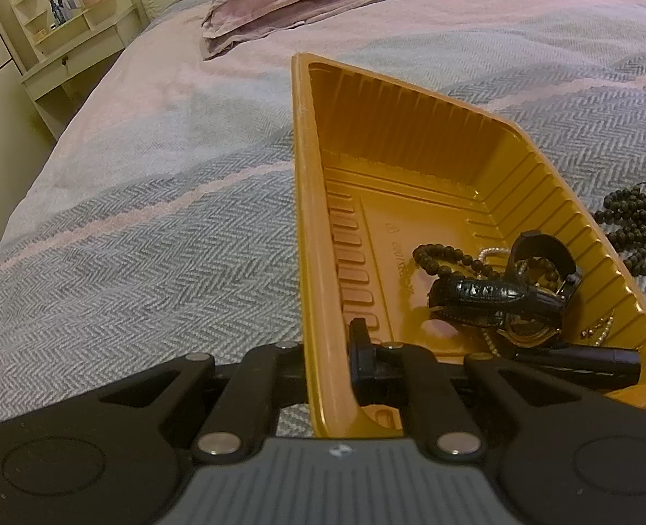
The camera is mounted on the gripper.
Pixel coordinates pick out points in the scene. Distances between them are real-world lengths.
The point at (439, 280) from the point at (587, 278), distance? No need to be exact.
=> 10 cm
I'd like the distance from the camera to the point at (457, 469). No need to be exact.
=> 5 cm
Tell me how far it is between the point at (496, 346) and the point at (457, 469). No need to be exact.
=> 17 cm
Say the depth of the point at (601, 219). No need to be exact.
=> 26 cm
